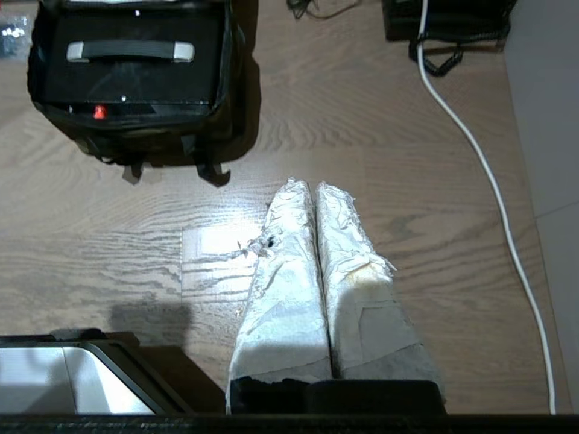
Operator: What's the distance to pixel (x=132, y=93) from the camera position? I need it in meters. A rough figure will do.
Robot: 0.58 m
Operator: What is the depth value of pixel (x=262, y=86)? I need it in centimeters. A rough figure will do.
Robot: 75 cm
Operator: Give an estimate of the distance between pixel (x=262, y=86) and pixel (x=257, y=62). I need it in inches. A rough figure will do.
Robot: 2 in
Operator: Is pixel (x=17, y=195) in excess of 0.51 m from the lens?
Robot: yep
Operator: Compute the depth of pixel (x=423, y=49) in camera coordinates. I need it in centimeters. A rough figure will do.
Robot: 75 cm
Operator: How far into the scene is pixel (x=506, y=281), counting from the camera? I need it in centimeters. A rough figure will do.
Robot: 66 cm
